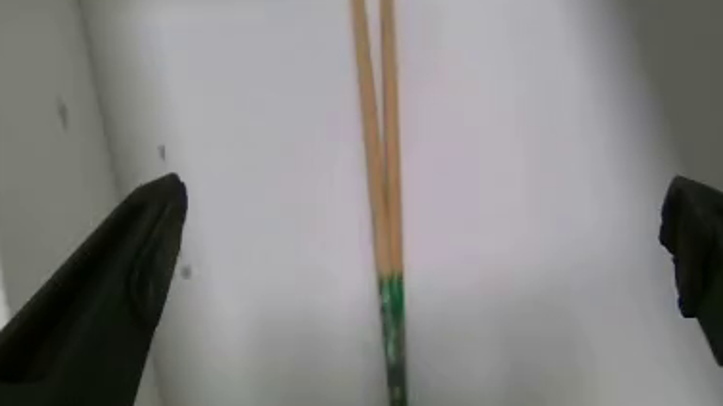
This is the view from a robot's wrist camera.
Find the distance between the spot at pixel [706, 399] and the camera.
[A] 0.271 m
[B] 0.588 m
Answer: A
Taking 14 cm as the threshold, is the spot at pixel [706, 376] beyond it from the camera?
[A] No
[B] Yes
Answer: B
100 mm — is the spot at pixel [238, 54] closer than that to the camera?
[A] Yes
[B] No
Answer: B
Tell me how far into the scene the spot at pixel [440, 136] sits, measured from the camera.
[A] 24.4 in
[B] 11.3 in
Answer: B
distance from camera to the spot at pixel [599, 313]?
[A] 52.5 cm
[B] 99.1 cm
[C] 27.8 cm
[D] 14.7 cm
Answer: C
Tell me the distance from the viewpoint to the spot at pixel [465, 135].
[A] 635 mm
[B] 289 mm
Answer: B
